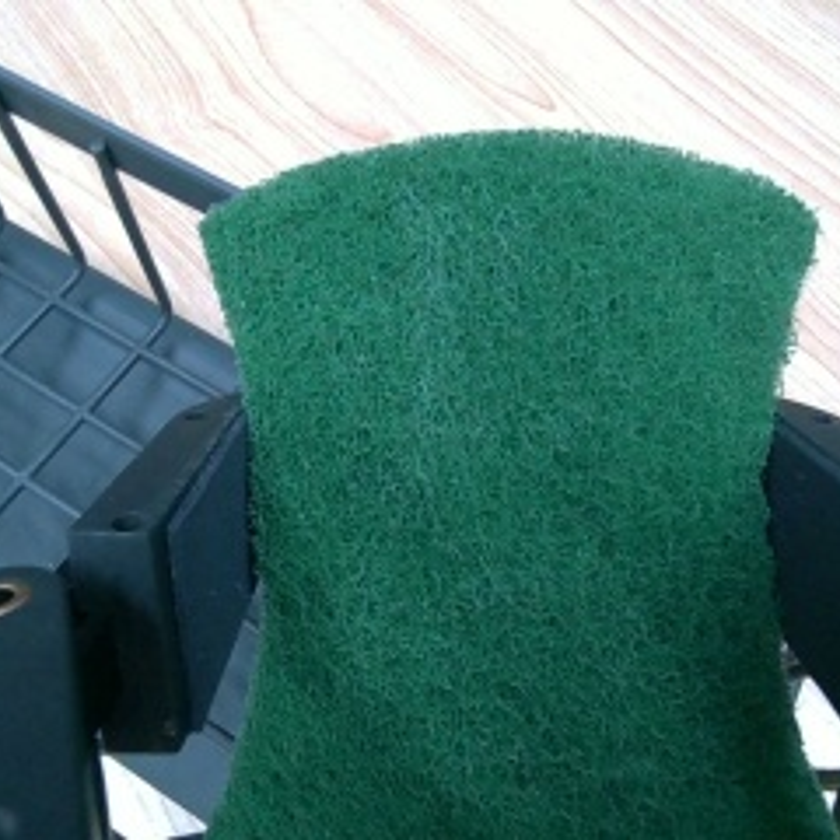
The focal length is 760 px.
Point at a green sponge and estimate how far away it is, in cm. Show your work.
Location: (505, 295)
Endpoints: (258, 491), (758, 482)
Size in pixels = √((758 - 258)² + (491 - 482)²) = 500 px
True size ≈ 5.4 cm
Distance = focal length × true size / size in pixels = 760 × 5.4 / 500 = 8.2 cm
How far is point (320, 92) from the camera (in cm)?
28.2
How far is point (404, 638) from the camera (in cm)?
7.8
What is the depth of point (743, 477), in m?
0.081
